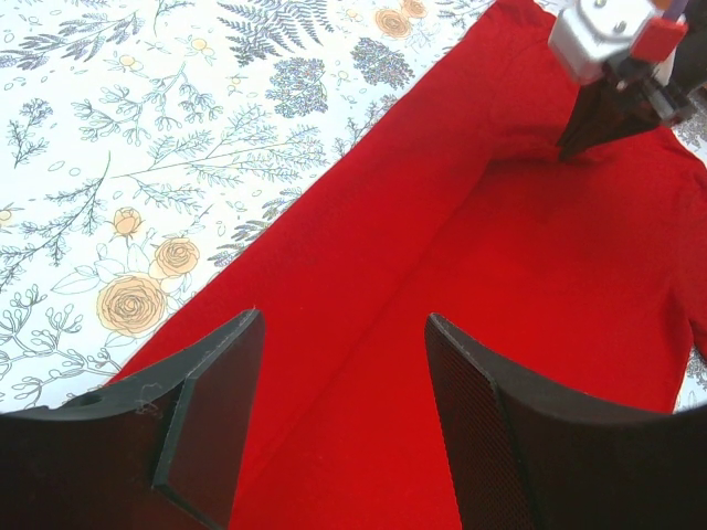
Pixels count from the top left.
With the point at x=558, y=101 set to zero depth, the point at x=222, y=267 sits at -0.16 metres.
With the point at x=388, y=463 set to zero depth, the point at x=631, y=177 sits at 0.17 metres.
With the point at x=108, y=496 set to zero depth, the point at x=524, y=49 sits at 0.41 metres.
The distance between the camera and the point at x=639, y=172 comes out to 0.46 metres.
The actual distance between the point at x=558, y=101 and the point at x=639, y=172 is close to 0.12 metres.
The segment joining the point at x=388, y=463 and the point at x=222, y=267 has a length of 0.17 metres.
